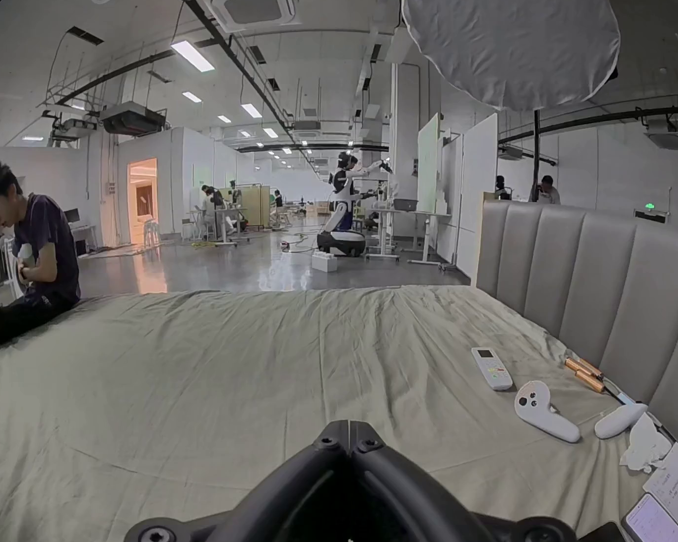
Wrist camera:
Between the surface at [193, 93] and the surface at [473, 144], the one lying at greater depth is the surface at [193, 93].
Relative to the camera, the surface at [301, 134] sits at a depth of 7.05 m.
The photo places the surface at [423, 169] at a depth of 4.06 m.
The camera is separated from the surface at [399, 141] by 5.43 m.
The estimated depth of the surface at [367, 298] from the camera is 0.90 m.
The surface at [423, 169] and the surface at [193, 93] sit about 6.22 m from each other.
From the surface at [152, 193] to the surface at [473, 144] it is 7.17 m.
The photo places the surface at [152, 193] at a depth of 6.11 m.
